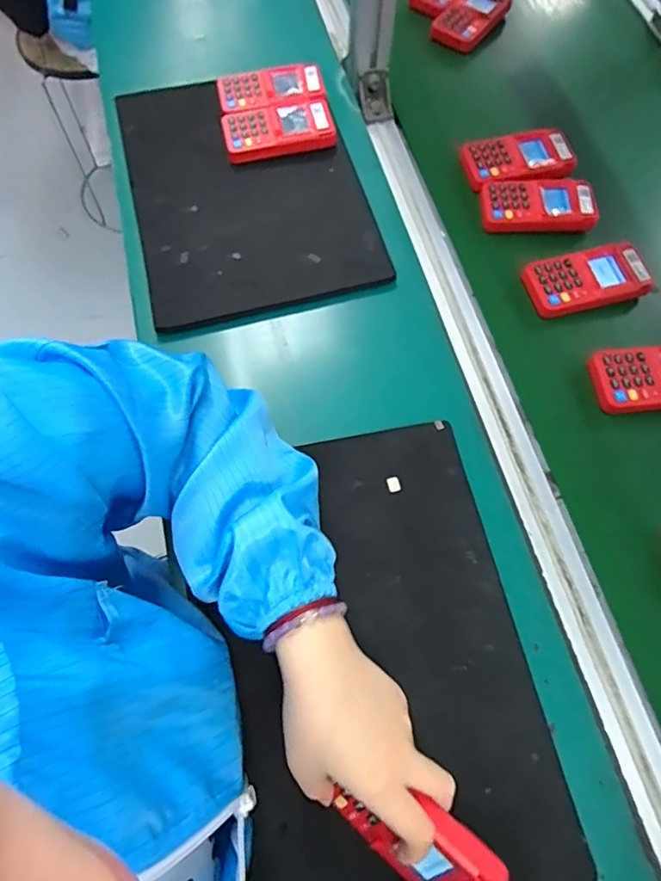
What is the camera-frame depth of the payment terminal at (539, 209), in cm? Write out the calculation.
Opposite edges: (480, 210), (596, 204)
True size parallel to the image plane ≈ 13.0 cm
Apparent size = √((596 - 480)² + (210 - 204)²) = 116 px
Focal length ≈ 530 px
Distance = focal length · true size / apparent size = 530 · 13.0 / 116 = 59.4 cm
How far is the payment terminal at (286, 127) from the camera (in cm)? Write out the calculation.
Opposite edges: (223, 141), (333, 121)
True size parallel to the image plane ≈ 12.7 cm
Apparent size = √((333 - 223)² + (141 - 121)²) = 112 px
Distance = focal length · true size / apparent size = 530 · 12.7 / 112 = 60.1 cm
